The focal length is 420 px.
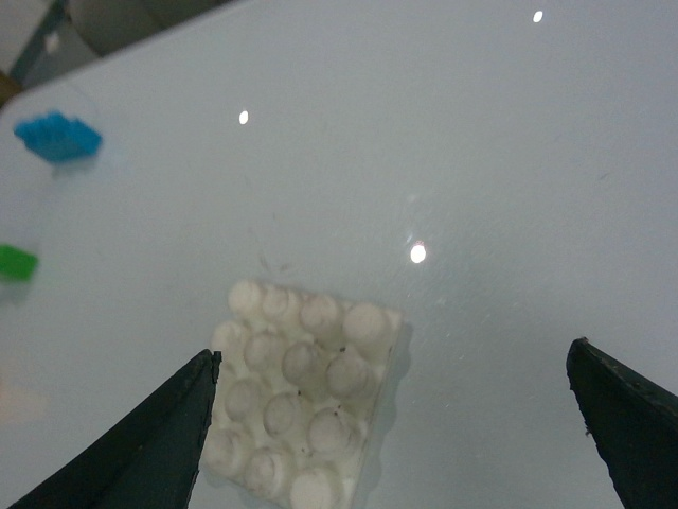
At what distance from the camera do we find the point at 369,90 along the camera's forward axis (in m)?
0.375

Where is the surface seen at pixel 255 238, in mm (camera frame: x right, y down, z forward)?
(-70, -18, 353)

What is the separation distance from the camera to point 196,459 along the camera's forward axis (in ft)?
0.294

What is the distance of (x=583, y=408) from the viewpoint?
3.70 inches

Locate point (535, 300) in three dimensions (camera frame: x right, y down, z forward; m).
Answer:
(0.113, 0.024, 0.242)

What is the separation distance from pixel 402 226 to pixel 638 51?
197 millimetres

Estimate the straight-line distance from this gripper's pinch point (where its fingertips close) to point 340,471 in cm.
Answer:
15.3

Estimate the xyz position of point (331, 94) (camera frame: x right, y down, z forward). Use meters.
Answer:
(-0.008, -0.154, 0.394)

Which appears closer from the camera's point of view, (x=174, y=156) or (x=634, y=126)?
(x=634, y=126)

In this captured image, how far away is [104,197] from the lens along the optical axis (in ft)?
1.568

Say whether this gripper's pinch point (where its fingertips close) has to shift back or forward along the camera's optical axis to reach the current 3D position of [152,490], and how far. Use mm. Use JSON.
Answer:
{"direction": "back", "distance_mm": 27}

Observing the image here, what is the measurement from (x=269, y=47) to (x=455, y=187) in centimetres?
30.2

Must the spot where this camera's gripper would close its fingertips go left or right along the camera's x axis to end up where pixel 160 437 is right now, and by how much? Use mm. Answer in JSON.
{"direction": "left", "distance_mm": 40}

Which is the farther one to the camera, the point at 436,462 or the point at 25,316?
the point at 25,316

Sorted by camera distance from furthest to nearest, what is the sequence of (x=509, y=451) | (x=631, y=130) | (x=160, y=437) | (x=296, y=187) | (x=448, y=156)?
(x=296, y=187)
(x=448, y=156)
(x=631, y=130)
(x=509, y=451)
(x=160, y=437)

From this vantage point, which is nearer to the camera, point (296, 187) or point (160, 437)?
point (160, 437)

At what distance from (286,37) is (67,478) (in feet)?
1.608

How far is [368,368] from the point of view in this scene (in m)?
0.240

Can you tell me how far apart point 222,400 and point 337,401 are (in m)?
0.077

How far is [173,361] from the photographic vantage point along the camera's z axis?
334 mm

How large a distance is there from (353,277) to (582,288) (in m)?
0.141

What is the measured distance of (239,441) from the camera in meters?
0.245

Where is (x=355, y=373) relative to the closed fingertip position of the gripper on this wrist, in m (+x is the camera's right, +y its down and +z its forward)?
(0.001, 0.041, 0.134)

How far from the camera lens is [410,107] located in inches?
13.63

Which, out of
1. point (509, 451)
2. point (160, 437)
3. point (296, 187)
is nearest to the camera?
point (160, 437)

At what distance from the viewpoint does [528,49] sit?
1.056ft

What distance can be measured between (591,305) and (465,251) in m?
0.077
